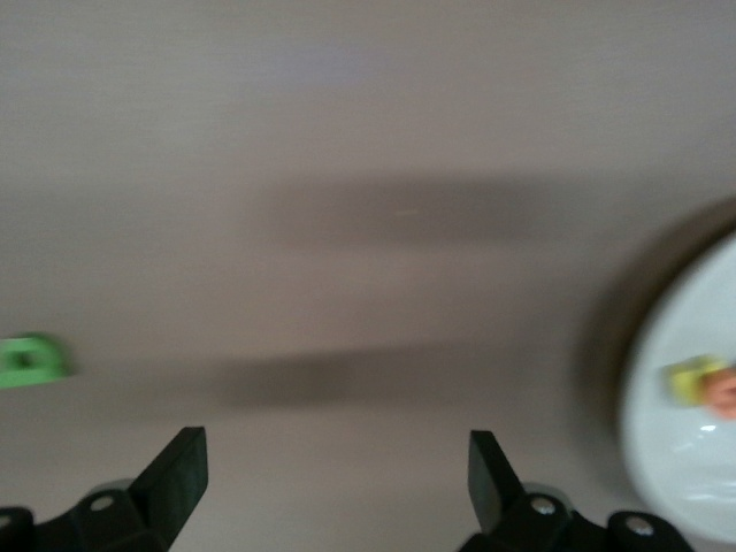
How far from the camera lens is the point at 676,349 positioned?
0.23 m

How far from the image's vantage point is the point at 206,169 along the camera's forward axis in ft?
0.63

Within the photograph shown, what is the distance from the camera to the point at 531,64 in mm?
189

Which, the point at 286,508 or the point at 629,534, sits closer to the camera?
the point at 629,534

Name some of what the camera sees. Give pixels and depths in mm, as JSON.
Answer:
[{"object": "beige plate", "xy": [690, 484], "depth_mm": 252}, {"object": "yellowish letter", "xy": [690, 381], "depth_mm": 229}]

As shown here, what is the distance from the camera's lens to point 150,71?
0.585 ft

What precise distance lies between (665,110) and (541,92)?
5.9 cm

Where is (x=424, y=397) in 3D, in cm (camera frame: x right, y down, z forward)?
(2.8, 6.3, 23.4)

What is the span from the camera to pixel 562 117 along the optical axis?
0.20 meters

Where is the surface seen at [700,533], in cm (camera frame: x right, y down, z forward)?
(18.5, 14.3, 24.8)

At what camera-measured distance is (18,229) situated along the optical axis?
0.632 ft

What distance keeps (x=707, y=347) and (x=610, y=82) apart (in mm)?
146

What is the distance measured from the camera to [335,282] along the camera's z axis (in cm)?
21.1

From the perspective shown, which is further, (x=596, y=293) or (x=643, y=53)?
(x=596, y=293)

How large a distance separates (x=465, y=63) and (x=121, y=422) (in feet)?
0.78

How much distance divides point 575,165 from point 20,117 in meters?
0.24

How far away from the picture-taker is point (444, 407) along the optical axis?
0.775 ft

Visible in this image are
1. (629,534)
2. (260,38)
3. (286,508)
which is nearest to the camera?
(629,534)
